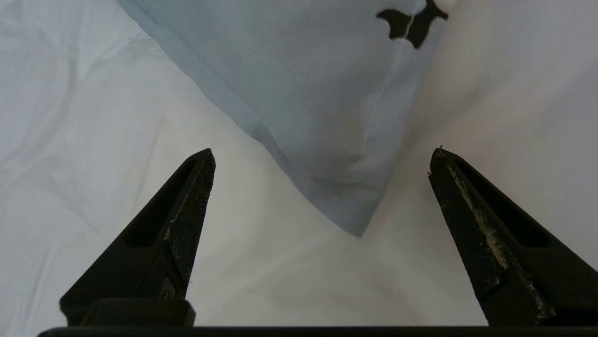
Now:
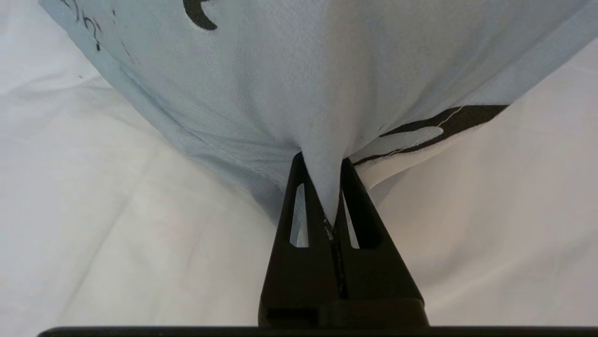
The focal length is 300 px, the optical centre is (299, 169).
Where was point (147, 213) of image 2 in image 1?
[182, 124]
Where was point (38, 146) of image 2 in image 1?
[110, 97]
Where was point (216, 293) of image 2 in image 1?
[238, 176]
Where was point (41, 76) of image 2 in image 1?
[106, 47]
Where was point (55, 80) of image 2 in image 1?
[114, 46]
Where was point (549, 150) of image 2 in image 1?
out of view
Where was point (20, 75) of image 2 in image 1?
[95, 51]
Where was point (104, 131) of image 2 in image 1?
[148, 71]
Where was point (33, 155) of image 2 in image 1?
[108, 104]
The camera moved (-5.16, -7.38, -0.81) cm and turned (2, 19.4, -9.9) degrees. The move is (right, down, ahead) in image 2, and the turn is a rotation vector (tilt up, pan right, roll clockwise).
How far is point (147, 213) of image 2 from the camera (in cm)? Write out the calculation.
Same point in image 1: (182, 124)
Lens distortion: small
Corrected for the turn = (182, 124) rotated by (-2, -19.4, 9.9) degrees = (55, 92)
Shift in y = 92 − 213 = -121 px
Pixels from centre = 92 − 169 = -77 px
Depth = (focal length × move down − pixels from centre × move ahead) / shift = (300 × (-7.38) − (-77) × (-0.81)) / (-121) = (-2214 − 62.37) / (-121) = -2276.37 / (-121) = 18.8 cm
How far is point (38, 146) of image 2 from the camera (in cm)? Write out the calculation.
Same point in image 1: (110, 97)
Lens distortion: small
Corrected for the turn = (110, 97) rotated by (-2, -19.4, 9.9) degrees = (-52, 33)
Shift in y = 33 − 146 = -113 px
Pixels from centre = 33 − 169 = -136 px
Depth = (focal length × move down − pixels from centre × move ahead) / shift = (300 × (-7.38) − (-136) × (-0.81)) / (-113) = (-2214 − 110.16) / (-113) = -2324.16 / (-113) = 20.6 cm
